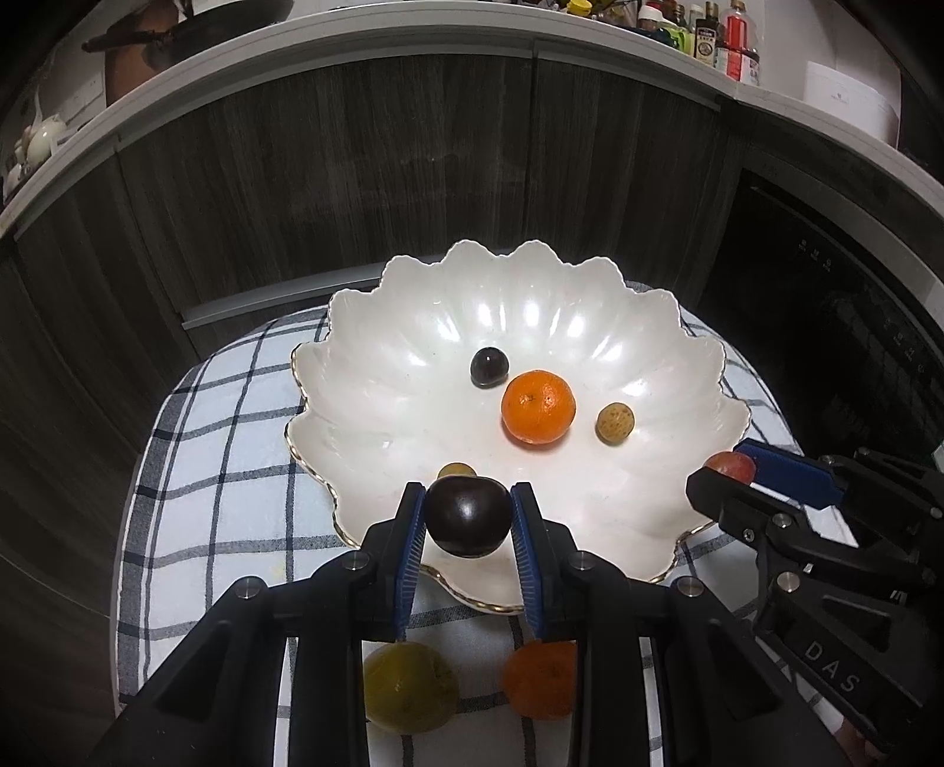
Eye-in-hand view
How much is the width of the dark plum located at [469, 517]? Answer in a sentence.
The width across the dark plum located at [469, 517] works out to 2.9 cm.
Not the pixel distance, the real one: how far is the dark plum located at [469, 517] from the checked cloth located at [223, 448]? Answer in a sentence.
Measured point to point, the dark plum located at [469, 517] and the checked cloth located at [223, 448] are 22.7 cm apart.
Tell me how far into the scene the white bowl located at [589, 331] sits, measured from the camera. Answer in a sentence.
Measured from the camera, the white bowl located at [589, 331] is 29.1 cm away.
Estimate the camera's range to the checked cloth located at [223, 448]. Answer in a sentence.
The distance between the lens and the checked cloth located at [223, 448] is 23.2 cm.
